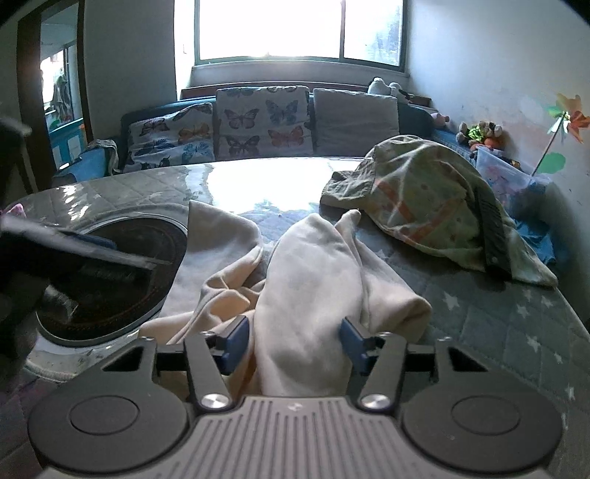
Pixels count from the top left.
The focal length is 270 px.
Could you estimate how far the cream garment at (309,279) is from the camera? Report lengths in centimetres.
21.2

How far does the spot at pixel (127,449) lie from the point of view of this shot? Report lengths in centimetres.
3.4

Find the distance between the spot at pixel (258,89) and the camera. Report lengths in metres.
1.530

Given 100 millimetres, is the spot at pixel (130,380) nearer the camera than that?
yep

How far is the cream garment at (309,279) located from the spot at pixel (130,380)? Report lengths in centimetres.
16.5

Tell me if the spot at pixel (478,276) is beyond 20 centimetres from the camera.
yep

